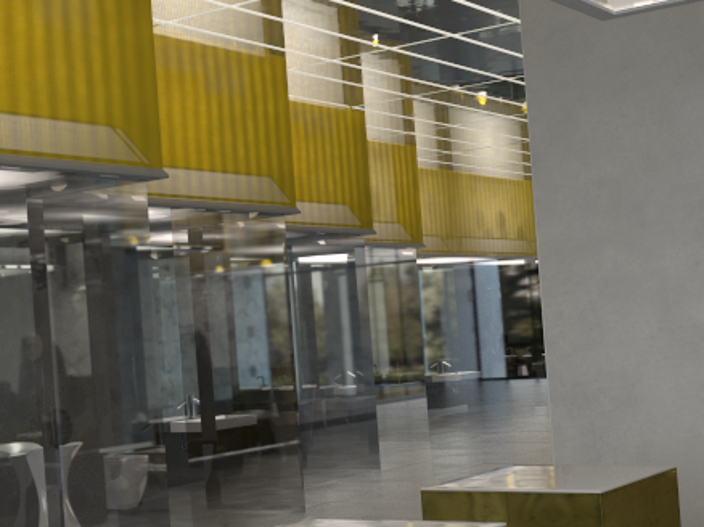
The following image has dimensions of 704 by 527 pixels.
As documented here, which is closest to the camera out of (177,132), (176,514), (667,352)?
(667,352)

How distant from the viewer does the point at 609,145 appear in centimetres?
1241

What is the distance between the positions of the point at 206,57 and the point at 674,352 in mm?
6996

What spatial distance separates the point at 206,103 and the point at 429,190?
52.4ft

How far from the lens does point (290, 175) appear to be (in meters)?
17.9

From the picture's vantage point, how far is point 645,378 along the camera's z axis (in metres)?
12.2

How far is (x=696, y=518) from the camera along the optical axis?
12.0m

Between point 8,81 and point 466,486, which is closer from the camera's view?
point 466,486

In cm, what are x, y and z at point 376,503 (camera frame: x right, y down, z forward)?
(29, 317, 1827)

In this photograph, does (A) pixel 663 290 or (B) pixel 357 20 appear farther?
(B) pixel 357 20

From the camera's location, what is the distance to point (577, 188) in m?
12.5

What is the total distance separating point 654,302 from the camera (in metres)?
12.2

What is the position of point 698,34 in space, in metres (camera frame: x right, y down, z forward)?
(2.79, -1.87, 12.06)

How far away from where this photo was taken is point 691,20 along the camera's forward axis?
39.7ft

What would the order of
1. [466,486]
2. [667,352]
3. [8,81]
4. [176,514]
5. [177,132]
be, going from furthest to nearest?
[176,514] > [177,132] > [667,352] > [8,81] > [466,486]

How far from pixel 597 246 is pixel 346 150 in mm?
10359

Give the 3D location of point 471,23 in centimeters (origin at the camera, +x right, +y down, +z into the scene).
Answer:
(139, -288, 1716)

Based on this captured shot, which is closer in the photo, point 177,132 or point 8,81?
point 8,81

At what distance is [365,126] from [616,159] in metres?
11.0

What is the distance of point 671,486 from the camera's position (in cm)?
1039

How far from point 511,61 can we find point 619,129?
775cm

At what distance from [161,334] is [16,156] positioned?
10469 millimetres

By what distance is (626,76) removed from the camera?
486 inches
